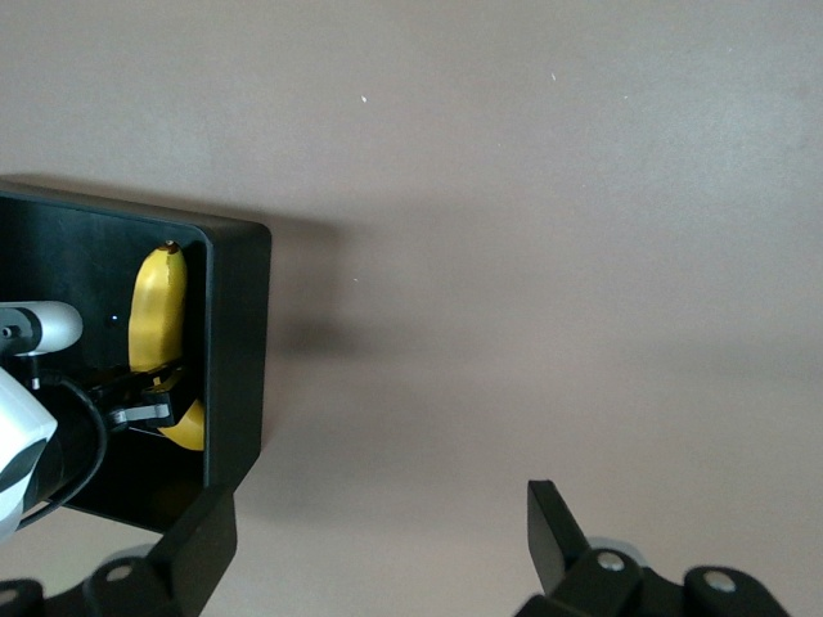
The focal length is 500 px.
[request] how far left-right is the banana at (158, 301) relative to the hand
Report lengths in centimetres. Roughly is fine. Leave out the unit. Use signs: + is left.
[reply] 18
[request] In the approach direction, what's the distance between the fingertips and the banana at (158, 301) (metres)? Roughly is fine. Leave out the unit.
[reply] 0.23
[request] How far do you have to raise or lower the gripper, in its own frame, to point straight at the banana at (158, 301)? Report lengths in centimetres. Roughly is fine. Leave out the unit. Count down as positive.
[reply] -4
